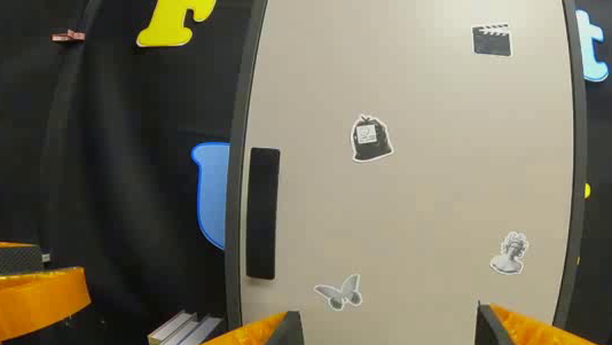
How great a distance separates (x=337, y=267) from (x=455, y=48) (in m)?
0.289

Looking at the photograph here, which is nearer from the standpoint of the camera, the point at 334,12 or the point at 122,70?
the point at 334,12

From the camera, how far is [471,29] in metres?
0.336

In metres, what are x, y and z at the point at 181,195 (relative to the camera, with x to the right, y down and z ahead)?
(-0.328, 0.071, 0.926)

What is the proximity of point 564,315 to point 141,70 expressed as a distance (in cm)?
111.9

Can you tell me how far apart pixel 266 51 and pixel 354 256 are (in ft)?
0.892

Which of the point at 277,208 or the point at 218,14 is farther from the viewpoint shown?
the point at 218,14

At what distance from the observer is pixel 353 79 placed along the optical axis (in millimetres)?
369

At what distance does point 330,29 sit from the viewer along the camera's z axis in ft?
1.240

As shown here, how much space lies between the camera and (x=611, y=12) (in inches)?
31.38

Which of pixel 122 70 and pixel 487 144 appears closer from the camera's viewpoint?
pixel 487 144

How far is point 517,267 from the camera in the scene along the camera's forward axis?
1.056 ft

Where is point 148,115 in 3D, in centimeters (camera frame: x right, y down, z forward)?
(-44.3, -16.7, 94.5)

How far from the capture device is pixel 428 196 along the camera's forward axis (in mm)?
347

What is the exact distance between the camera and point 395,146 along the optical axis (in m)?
0.357

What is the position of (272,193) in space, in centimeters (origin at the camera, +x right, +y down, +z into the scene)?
(-3.4, 2.4, 36.7)

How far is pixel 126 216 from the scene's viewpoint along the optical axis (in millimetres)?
944

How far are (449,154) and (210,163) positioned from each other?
68.1 cm

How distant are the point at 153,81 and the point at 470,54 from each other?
0.872 metres

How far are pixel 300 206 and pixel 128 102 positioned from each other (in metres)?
0.808

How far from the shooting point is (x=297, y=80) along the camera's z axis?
0.385 m
